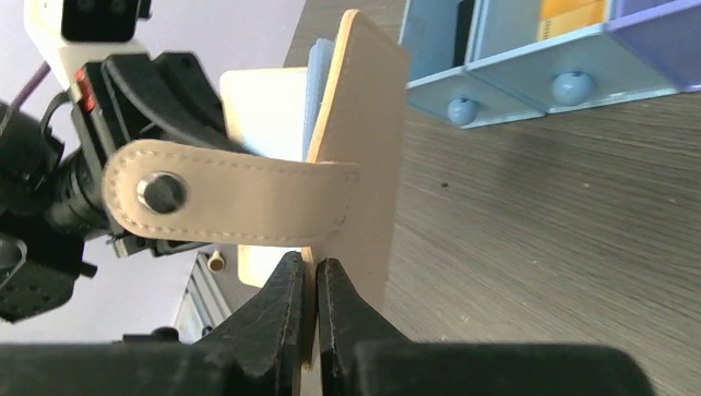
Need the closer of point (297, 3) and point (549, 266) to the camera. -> Point (549, 266), by the look of it.
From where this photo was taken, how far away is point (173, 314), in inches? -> 32.2 inches or so.
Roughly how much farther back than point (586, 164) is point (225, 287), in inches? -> That's about 15.5 inches.
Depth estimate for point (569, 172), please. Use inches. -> It's roughly 11.3 inches from the lens.
